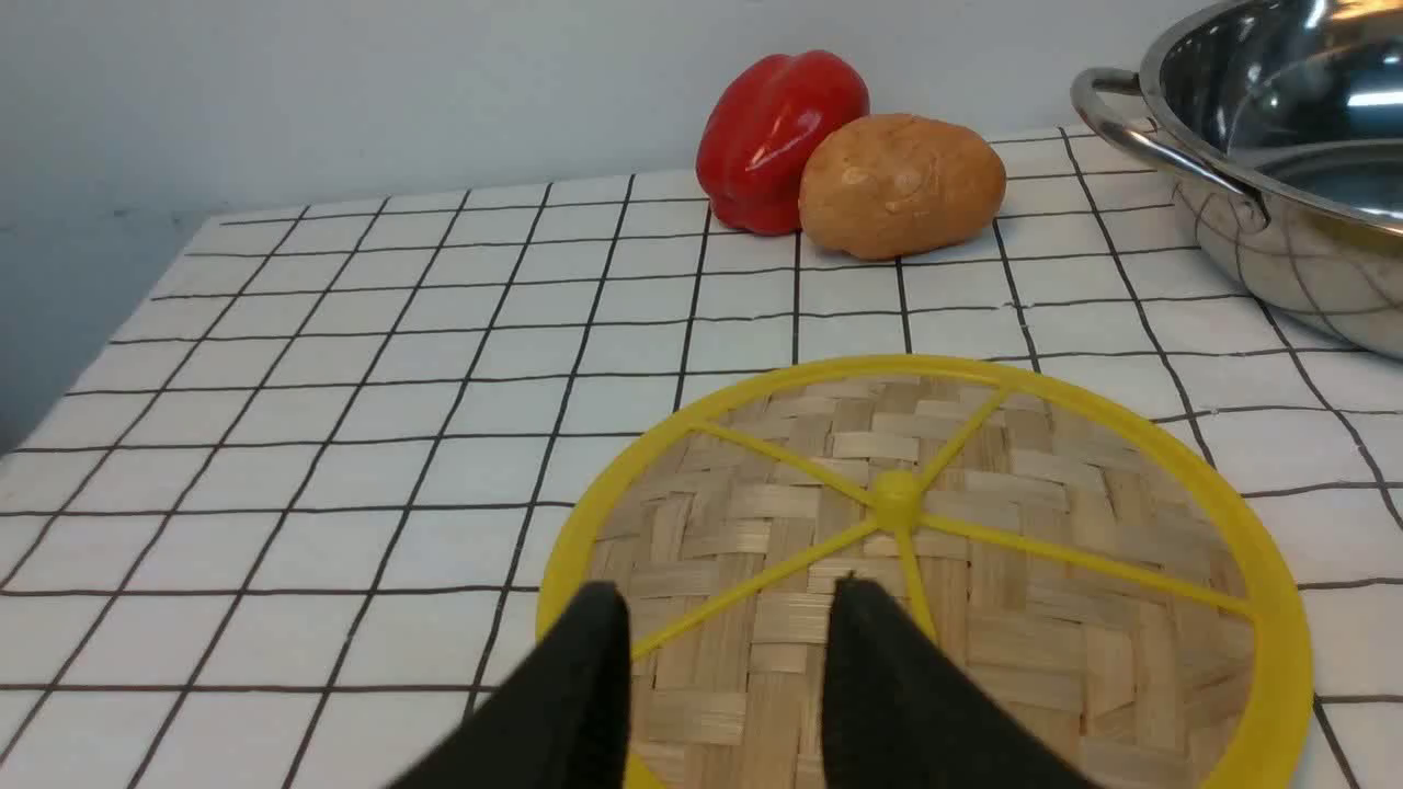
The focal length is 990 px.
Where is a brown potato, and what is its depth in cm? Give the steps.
Location: (903, 171)
Edge pixels: (801, 186), (1004, 186)
Apparent span = 1004 - 801 = 203 px
True span ≈ 8.9 cm
Distance = focal length × true span / apparent span = 990 × 8.9 / 203 = 43.4 cm
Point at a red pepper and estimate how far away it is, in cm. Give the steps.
Location: (796, 94)
Edge pixels: (723, 223), (825, 51)
Apparent span = √((825 - 723)² + (223 - 51)²) = 200 px
True span ≈ 9.3 cm
Distance = focal length × true span / apparent span = 990 × 9.3 / 200 = 46.0 cm
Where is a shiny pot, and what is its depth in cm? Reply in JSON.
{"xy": [1268, 80], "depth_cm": 46.2}
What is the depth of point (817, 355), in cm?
40.8
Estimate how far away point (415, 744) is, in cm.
28.6
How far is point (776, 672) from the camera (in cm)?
26.0
